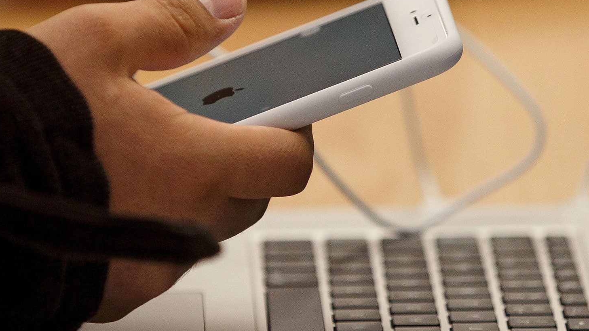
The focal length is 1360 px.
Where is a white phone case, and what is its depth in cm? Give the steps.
Pixel: (364, 81)
Opposite edges: (148, 86), (459, 34)
Apparent size = √((459 - 148)² + (86 - 34)²) = 315 px
Actual size ≈ 9.9 cm
Distance from the camera = focal length × actual size / apparent size = 1360 × 9.9 / 315 = 42.7 cm
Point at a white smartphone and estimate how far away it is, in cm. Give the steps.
Pixel: (326, 63)
Opposite edges: (176, 103), (454, 26)
Apparent size = √((454 - 176)² + (103 - 26)²) = 288 px
Actual size ≈ 9.3 cm
Distance from the camera = focal length × actual size / apparent size = 1360 × 9.3 / 288 = 43.9 cm
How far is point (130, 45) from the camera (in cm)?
39.5
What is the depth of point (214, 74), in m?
0.45
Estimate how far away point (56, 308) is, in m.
0.38
